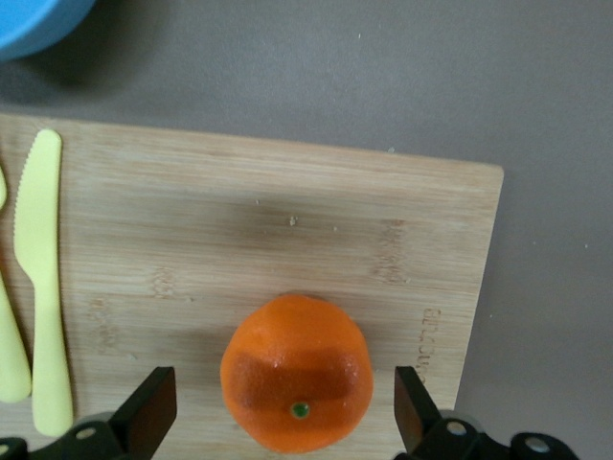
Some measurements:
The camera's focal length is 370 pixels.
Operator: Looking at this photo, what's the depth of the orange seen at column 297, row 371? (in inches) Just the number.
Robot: 6.3
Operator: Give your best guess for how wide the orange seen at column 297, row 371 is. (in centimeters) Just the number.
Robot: 7.2
